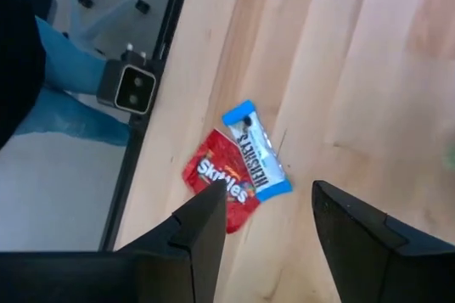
Where does the red candy pack sit laterally compared with the fingertips? In centimetres, please. Answer: left: 4.5 cm
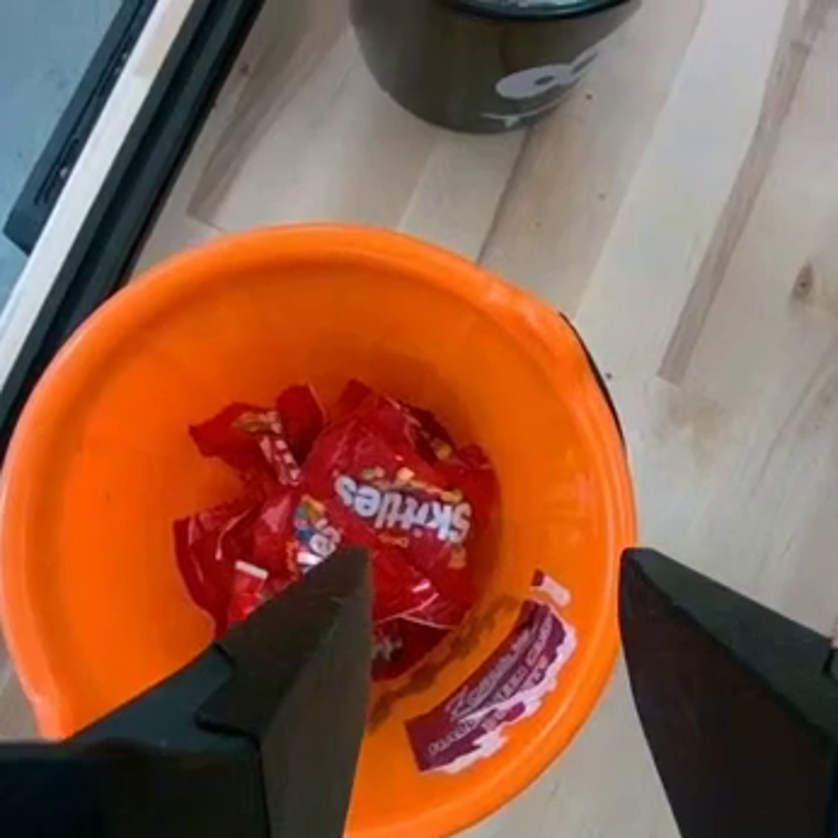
Where does the round orange plastic bucket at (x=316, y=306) sit laterally compared with the fingertips? In centimetres, please. Answer: left: 4.4 cm
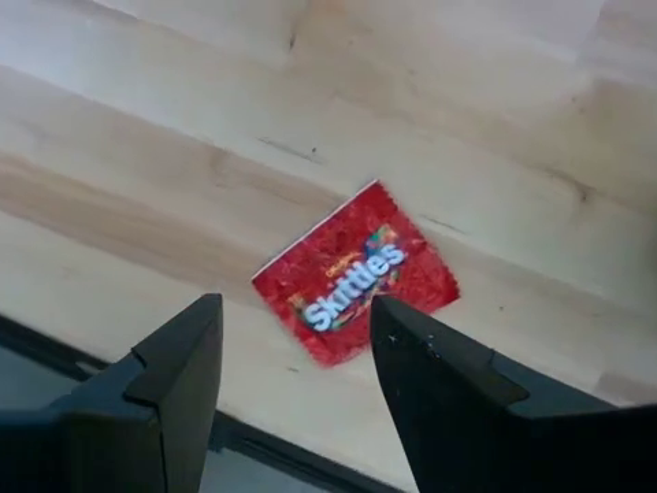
Where does the red candy wrapper sit laterally compared with the fingertips? In centimetres, please. Answer: right: 3.9 cm
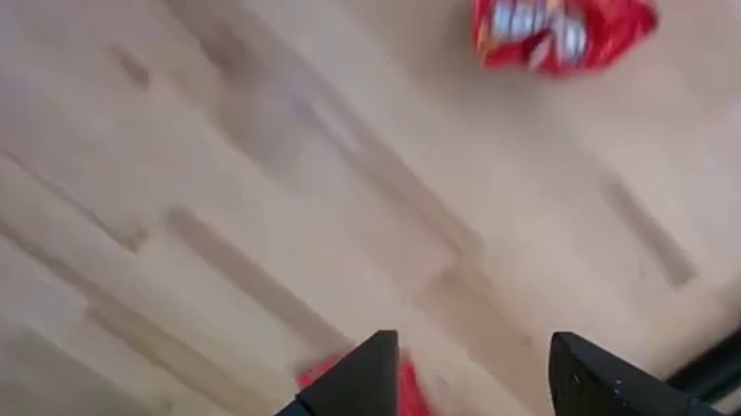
Where does the red candy pack at (x=558, y=29) sit laterally compared with the fingertips? In centimetres, please. Answer: right: 4.1 cm
